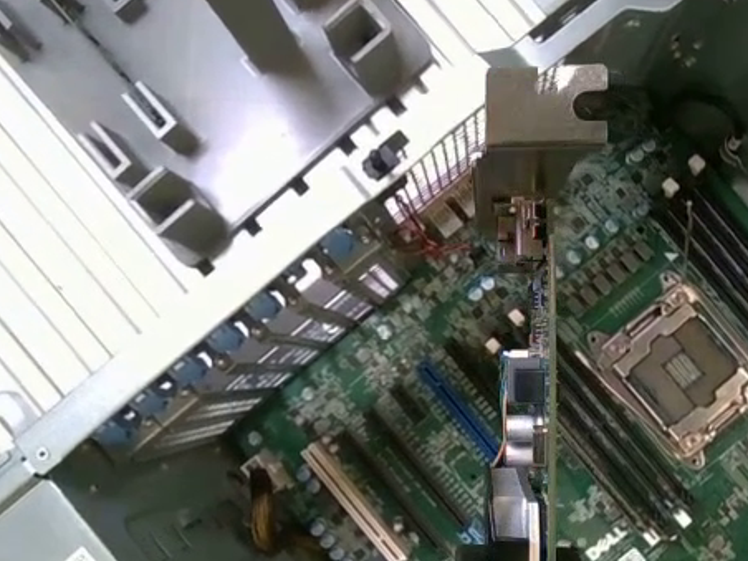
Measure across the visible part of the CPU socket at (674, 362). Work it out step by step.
True size: about 8.1 cm
Edges: (638, 318), (726, 425)
Size in pixels = sqrt((726 - 638)^2 + (425 - 318)^2) = 139 px
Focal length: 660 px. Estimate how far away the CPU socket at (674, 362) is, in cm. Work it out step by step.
Distance = focal length * true size / size in pixels = 660 * 8.1 / 139 = 38.5 cm
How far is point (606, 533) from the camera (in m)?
0.384
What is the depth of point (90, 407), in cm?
23.6
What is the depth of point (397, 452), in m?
0.382
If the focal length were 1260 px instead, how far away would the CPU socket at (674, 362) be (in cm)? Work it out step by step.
Distance = focal length * true size / size in pixels = 1260 * 8.1 / 139 = 73.4 cm
